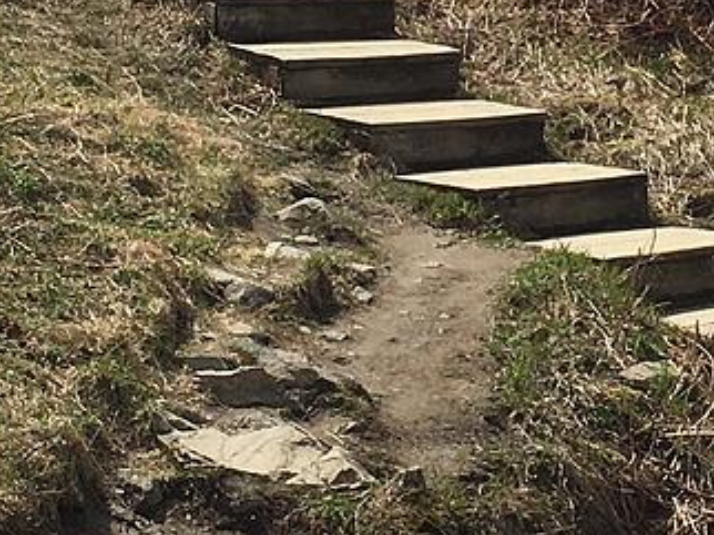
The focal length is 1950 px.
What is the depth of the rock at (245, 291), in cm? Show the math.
Edge pixels: (205, 277), (275, 297)
Real span ≈ 24.1 cm
Span in pixels = √((275 − 205)² + (297 − 277)²) = 73 px
Distance = focal length × real span ÷ span in pixels = 1950 × 24.1 ÷ 73 = 643.8 cm
